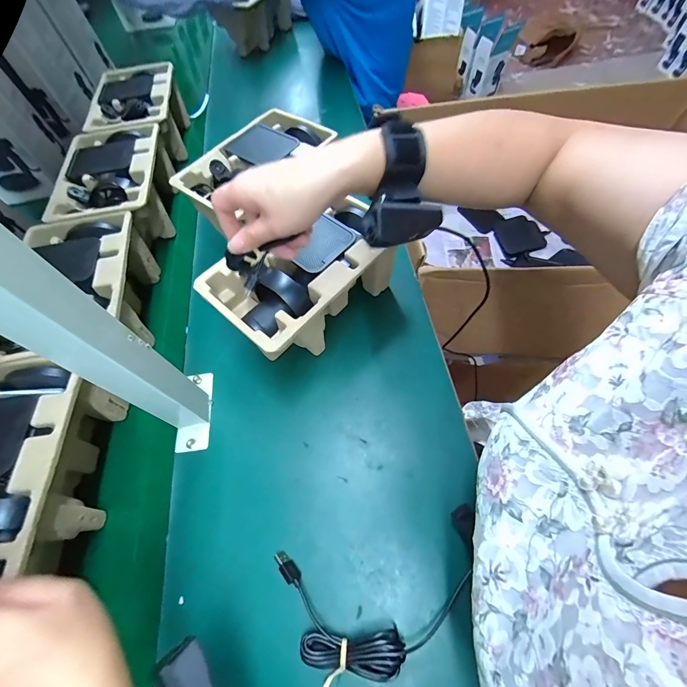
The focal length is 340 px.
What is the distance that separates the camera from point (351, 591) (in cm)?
32.7

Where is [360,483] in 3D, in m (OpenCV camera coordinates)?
(0.018, 0.155, 0.373)

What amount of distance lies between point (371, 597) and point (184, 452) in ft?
0.845

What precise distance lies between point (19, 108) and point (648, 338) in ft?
3.238

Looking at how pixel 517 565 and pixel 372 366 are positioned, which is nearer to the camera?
pixel 517 565

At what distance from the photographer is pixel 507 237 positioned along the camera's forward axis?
73.0 centimetres

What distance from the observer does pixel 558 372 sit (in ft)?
0.774

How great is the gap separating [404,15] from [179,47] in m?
0.777

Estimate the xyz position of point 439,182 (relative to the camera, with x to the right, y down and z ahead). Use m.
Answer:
(0.085, -0.143, 0.297)

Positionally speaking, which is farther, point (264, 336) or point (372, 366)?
point (372, 366)

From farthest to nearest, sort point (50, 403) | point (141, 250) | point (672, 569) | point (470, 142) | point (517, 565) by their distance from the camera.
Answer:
point (141, 250), point (50, 403), point (470, 142), point (517, 565), point (672, 569)

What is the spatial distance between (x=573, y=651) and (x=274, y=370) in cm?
36.1

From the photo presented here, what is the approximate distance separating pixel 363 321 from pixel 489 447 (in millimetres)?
254

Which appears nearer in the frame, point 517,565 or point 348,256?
point 517,565

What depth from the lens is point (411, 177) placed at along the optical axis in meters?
0.264

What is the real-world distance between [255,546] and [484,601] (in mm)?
231

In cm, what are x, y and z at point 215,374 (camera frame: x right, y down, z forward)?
(-17.2, 4.2, 45.0)

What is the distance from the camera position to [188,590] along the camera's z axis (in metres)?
0.336

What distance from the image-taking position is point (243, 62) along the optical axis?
0.909 m

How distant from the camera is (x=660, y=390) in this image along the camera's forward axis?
16.8cm

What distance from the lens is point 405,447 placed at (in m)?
0.389

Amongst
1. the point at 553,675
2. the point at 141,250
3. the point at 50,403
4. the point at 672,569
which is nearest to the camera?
the point at 672,569

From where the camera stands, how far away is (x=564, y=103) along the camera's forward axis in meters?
0.645
